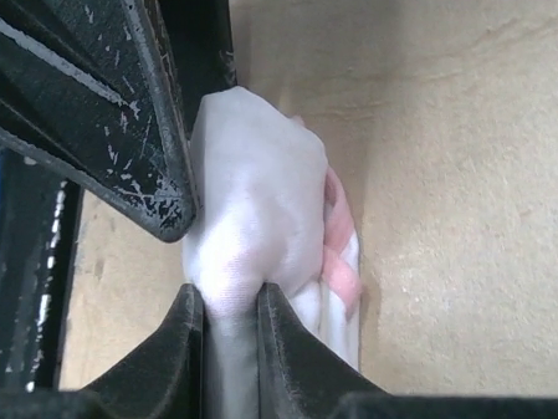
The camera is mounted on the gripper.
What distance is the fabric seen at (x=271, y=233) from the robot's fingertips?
About 2.4 cm.
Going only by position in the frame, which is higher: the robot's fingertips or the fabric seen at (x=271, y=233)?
The fabric seen at (x=271, y=233).
